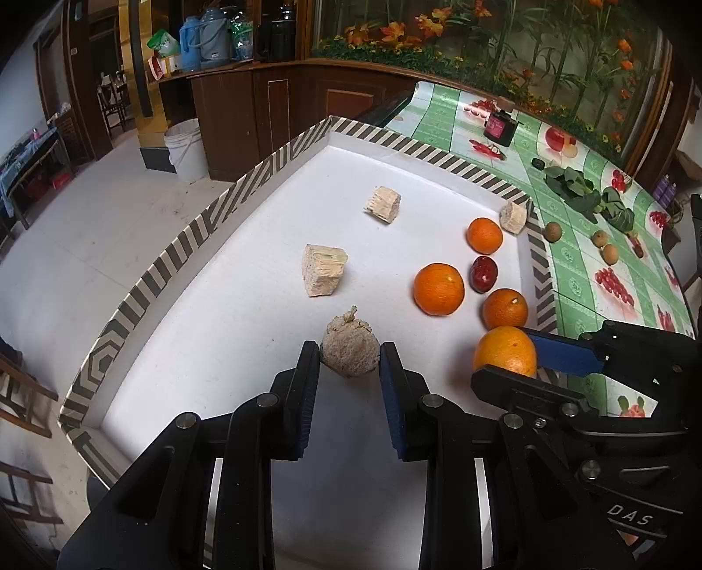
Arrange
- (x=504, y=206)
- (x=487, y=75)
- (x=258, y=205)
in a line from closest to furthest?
(x=258, y=205) < (x=504, y=206) < (x=487, y=75)

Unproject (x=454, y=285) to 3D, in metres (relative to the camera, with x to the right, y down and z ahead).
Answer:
(0.061, -0.001, 0.148)

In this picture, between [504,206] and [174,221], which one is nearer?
[504,206]

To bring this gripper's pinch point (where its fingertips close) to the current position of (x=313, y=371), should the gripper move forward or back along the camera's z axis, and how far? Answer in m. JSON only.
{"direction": "back", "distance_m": 0.027}

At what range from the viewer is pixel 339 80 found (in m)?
0.997

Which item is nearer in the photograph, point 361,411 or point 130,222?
point 361,411

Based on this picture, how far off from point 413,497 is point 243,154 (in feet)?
5.201

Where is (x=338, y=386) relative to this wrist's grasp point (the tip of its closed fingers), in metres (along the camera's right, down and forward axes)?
(-0.005, 0.016, 0.000)

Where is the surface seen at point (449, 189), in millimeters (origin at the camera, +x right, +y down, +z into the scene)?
(102, -98, 247)

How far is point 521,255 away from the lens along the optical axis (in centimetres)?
20.6

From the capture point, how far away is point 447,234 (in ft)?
0.686

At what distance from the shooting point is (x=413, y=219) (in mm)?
212

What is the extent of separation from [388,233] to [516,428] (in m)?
0.162

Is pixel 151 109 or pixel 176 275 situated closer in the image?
pixel 176 275

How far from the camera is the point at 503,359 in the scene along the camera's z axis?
102 mm

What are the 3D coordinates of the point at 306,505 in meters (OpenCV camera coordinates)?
(-0.019, 0.102, 0.094)

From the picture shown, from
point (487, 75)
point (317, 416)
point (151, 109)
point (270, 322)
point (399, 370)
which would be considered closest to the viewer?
point (399, 370)

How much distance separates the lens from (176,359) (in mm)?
122

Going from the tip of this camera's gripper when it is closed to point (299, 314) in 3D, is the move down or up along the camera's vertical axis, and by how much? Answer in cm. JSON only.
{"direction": "up", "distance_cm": 1.9}

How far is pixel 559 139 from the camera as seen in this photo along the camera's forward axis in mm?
393

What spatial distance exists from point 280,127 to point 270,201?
1.320 metres

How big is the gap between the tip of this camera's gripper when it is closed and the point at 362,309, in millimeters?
37

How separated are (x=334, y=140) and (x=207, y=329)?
223 millimetres

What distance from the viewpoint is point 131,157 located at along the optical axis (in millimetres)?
1772

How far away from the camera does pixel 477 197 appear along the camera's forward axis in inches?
9.49

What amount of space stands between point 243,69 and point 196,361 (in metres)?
1.347

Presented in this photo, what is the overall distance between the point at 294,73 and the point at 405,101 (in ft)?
3.002
